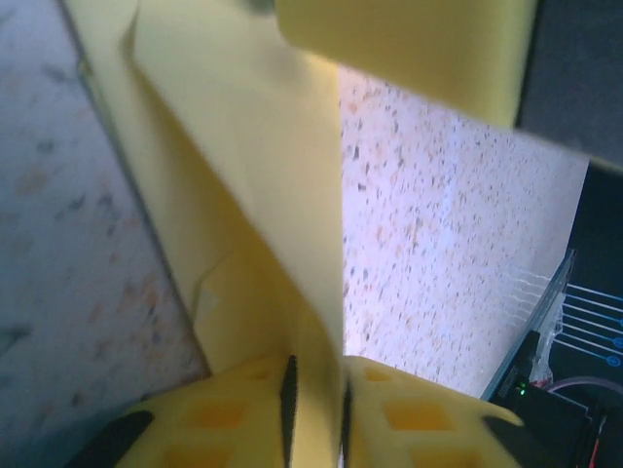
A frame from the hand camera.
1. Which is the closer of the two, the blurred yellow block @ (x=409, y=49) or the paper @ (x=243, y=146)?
The blurred yellow block
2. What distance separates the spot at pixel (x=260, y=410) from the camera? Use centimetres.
Roughly 6.3 cm
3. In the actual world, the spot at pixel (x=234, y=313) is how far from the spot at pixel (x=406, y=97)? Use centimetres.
Roughly 7.8 cm
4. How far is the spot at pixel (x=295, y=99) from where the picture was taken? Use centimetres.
Roughly 7.5 cm
